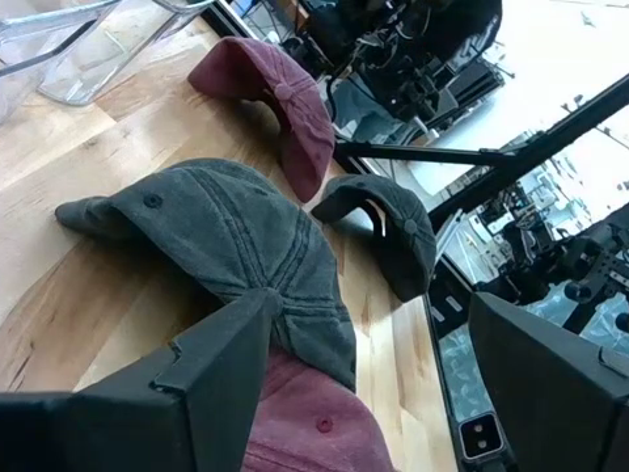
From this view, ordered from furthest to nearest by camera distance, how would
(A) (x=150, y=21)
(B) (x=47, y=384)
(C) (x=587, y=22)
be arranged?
(C) (x=587, y=22)
(A) (x=150, y=21)
(B) (x=47, y=384)

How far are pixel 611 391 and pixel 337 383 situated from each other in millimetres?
191

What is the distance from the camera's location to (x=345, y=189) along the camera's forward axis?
1.671 ft

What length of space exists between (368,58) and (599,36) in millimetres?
4441

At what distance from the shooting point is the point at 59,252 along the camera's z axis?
0.768 feet

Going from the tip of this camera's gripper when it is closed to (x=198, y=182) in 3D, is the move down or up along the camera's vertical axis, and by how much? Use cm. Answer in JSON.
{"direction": "up", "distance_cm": 4.8}

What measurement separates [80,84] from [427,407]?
447mm

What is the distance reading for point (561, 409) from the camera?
67 mm

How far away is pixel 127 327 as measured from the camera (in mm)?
239

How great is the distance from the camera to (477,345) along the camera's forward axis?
0.324 feet

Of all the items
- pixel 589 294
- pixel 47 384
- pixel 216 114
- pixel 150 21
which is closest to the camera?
pixel 47 384

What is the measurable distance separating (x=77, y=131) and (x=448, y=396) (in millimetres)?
485

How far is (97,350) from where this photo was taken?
217 millimetres

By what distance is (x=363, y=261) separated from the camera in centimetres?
56.1

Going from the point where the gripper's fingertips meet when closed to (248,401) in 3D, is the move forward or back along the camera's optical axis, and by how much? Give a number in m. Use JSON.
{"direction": "back", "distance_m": 0.020}

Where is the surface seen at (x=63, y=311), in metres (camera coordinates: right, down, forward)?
(-0.124, 0.037, 0.217)

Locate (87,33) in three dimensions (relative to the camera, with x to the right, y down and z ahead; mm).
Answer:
(-116, -104, 224)

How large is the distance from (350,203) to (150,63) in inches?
10.43

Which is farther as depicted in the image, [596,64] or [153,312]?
[596,64]

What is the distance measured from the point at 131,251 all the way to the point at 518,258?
0.859 meters

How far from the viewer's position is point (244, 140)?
0.494 meters

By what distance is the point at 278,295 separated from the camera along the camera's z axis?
8.46 inches

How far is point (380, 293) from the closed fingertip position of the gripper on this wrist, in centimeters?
44.1

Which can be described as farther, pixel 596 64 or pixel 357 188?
pixel 596 64

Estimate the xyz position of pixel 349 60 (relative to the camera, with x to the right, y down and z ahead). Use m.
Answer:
(0.055, -0.273, 0.661)

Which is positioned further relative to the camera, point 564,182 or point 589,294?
point 564,182

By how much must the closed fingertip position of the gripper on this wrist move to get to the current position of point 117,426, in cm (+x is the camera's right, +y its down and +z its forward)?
(-3.8, 0.0, -6.3)
